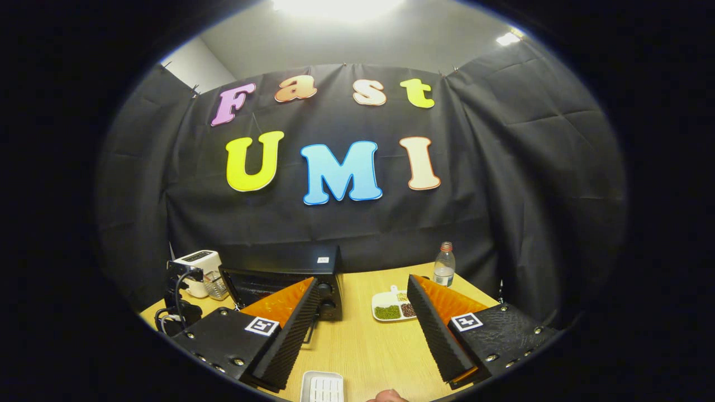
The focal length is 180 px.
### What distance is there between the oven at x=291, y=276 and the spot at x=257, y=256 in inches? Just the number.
6.9

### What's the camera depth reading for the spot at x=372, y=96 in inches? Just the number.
30.0

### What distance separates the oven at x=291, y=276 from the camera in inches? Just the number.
14.2

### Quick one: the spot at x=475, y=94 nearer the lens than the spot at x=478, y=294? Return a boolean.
False

